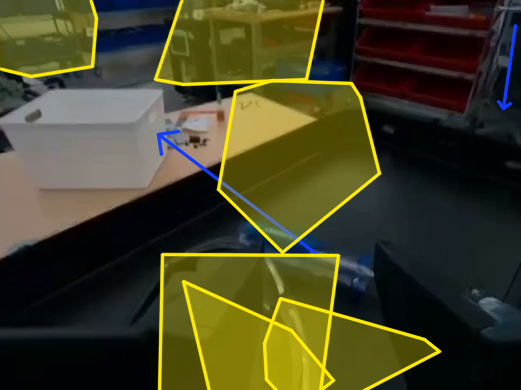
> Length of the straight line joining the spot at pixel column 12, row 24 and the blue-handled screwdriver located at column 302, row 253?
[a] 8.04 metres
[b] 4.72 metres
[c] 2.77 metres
[b] 4.72 metres
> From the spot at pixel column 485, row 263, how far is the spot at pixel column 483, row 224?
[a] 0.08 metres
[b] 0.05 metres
[b] 0.05 metres
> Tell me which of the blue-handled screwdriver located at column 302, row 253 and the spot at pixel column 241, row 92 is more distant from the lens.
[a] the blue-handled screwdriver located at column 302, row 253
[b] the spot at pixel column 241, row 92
[b] the spot at pixel column 241, row 92
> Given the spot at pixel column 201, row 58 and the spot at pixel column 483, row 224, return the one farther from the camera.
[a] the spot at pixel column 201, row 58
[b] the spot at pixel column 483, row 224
[a] the spot at pixel column 201, row 58
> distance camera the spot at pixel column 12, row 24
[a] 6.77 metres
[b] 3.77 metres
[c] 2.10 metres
[b] 3.77 metres
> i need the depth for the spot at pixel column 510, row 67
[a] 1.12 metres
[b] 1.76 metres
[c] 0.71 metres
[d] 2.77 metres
[d] 2.77 metres
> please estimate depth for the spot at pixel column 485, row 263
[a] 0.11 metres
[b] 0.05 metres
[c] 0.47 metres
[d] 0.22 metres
[d] 0.22 metres
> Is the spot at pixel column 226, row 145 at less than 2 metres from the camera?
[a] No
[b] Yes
[b] Yes
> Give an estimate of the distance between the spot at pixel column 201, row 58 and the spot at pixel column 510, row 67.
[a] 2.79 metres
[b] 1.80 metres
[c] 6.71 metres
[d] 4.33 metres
[a] 2.79 metres
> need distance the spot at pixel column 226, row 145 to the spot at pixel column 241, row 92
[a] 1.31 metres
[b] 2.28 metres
[b] 2.28 metres
